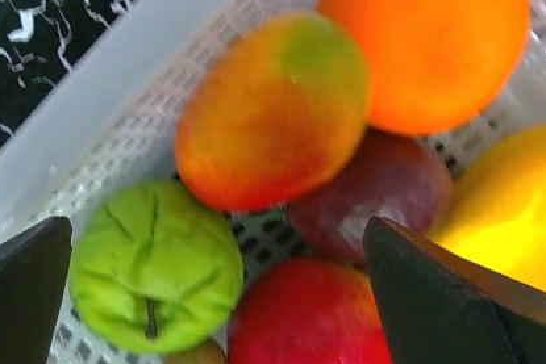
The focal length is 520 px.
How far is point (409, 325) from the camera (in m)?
0.116
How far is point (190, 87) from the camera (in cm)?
16.7
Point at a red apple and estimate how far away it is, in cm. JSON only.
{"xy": [309, 355], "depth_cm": 19.1}
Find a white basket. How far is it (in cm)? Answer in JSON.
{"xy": [191, 40], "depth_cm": 13.9}
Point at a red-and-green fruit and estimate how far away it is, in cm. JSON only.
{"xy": [273, 112], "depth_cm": 14.6}
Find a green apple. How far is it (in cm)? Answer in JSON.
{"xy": [154, 266], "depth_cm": 18.6}
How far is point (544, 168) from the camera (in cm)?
17.9
